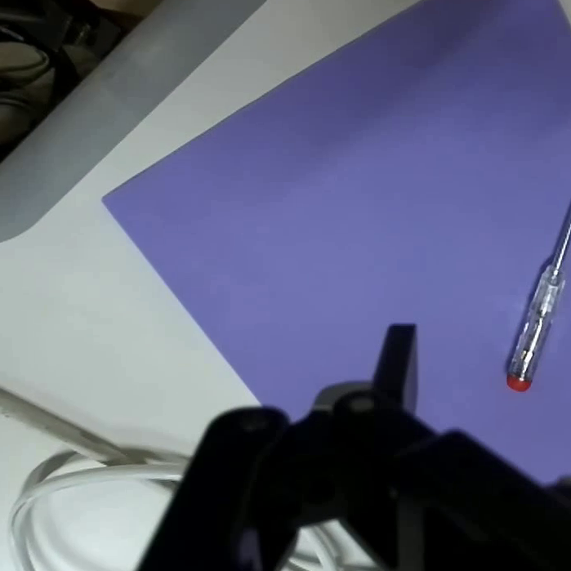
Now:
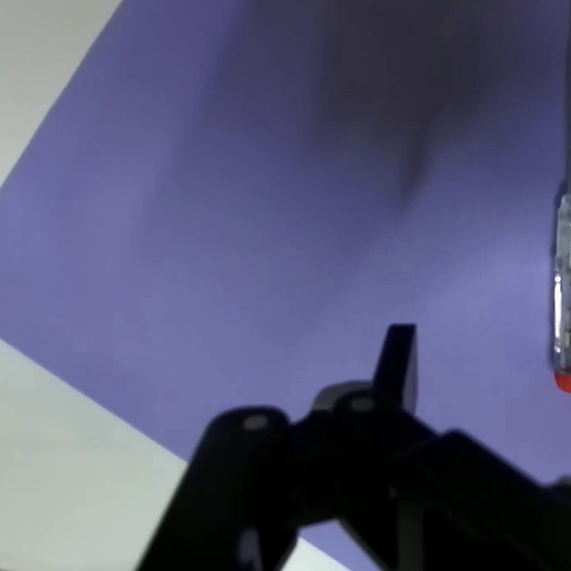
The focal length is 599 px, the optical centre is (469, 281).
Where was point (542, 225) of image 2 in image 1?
[526, 281]
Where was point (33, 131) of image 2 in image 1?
[223, 119]
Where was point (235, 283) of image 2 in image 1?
[318, 256]
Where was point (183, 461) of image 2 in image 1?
[229, 367]
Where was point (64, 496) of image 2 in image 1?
[129, 369]
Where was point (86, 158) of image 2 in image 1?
[251, 147]
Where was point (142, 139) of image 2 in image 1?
[294, 147]
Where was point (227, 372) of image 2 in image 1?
[287, 314]
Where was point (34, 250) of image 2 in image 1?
[188, 193]
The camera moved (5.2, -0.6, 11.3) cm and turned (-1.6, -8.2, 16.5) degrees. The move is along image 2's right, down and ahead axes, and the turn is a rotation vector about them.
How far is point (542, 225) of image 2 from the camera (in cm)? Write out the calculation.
In image 1: (526, 281)
Lens distortion: small
Without the rotation = (526, 281) rotated by (1.6, 8.2, -16.5) degrees = (608, 235)
Parallax in x = 608 - 542 = 66 px
Pixels from centre = 608 - 469 = 139 px
Depth = (focal length × move right - pixels from centre × move ahead) / parallax = (599 × 5.2 - 139 × 11.3) / 66 = (3114.8 - 1570.7) / 66 = 1544.1 / 66 = 23.4 cm
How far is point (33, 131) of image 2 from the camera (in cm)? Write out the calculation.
In image 1: (223, 119)
Lens distortion: small
Without the rotation = (223, 119) rotated by (1.6, 8.2, -16.5) degrees = (280, 171)
Parallax in x = 280 - 33 = 247 px
Pixels from centre = 280 - 469 = -189 px
Depth = (focal length × move right - pixels from centre × move ahead) / parallax = (599 × 5.2 - (-189) × 11.3) / 247 = (3114.8 - (-2135.7)) / 247 = 5250.5 / 247 = 21.3 cm
